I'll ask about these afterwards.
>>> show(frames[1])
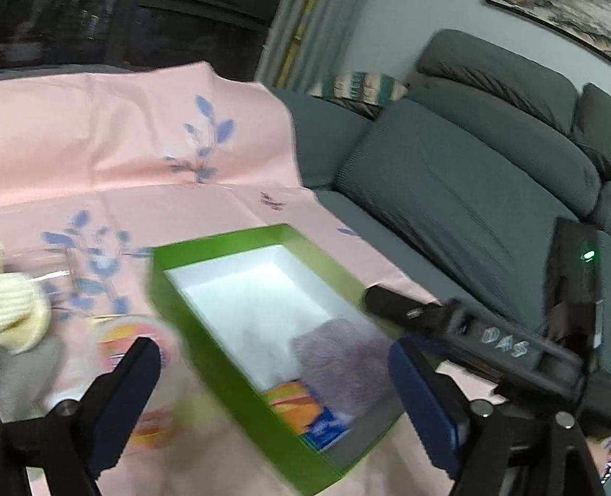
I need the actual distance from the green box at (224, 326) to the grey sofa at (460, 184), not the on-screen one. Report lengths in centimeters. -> Just about 67.4 centimetres.
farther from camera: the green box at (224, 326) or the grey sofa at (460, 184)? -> It's the grey sofa.
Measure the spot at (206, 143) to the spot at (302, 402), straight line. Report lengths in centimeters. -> Roughly 50.0 centimetres.
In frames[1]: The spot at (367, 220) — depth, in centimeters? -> Depth: 81.2 centimetres.
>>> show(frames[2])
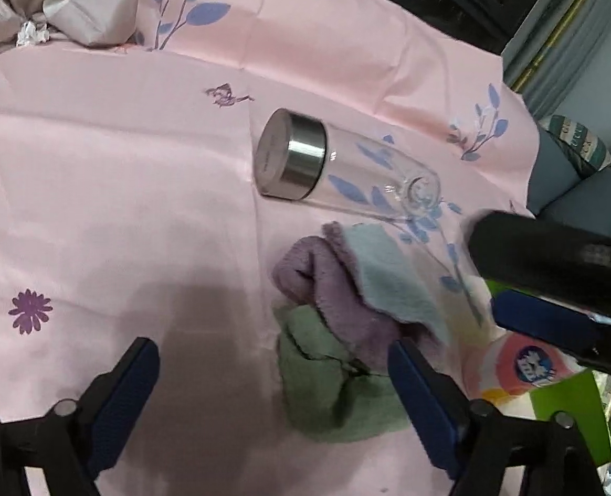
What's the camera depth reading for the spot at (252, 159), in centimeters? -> I'd estimate 25.0 centimetres.
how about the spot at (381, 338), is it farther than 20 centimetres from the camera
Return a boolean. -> False
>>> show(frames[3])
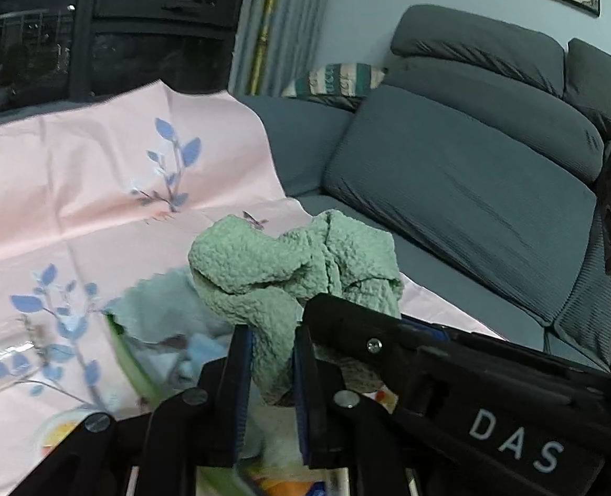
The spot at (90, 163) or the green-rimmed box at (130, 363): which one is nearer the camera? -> Should be the green-rimmed box at (130, 363).
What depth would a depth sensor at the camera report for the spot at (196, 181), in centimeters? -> It's 56.2 centimetres away.
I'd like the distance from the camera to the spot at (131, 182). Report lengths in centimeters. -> Depth: 48.0 centimetres.
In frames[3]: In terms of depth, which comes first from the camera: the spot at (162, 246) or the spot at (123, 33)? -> That would be the spot at (162, 246).
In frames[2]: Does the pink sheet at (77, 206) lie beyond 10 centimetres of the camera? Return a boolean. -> True
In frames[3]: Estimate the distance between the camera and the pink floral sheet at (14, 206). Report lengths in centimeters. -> Approximately 34.6 centimetres.
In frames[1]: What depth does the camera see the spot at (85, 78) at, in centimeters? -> Depth: 41.6 centimetres.
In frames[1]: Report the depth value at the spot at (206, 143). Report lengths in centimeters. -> That's 57.5 centimetres.
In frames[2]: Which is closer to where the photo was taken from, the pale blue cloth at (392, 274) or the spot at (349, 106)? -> Closer: the pale blue cloth at (392, 274)
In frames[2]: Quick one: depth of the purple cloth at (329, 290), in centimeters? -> About 14.6 centimetres from the camera.
